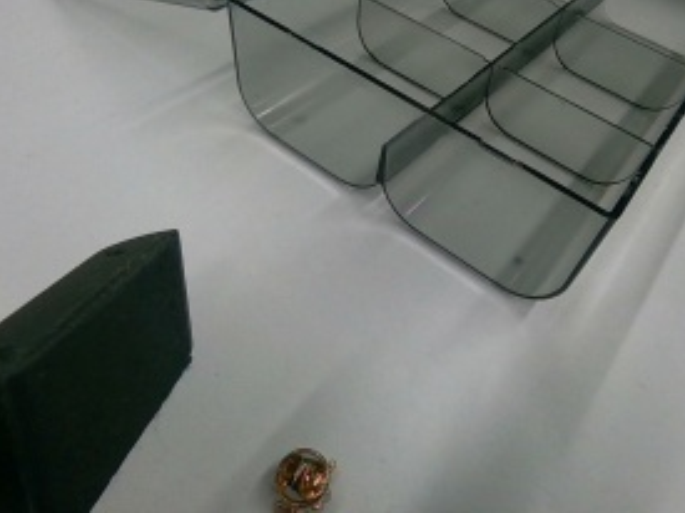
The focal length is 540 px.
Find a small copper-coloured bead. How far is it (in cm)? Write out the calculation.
Position in the image: (302, 476)
Opposite edges: (275, 480), (330, 480)
Size in the image = 330 - 275 = 55 px
Physical size ≈ 1.2 cm
Distance = focal length × physical size / size in the image = 540 × 1.2 / 55 = 11.8 cm
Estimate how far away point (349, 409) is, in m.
0.13
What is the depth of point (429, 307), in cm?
15.3
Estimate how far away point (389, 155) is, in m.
0.15
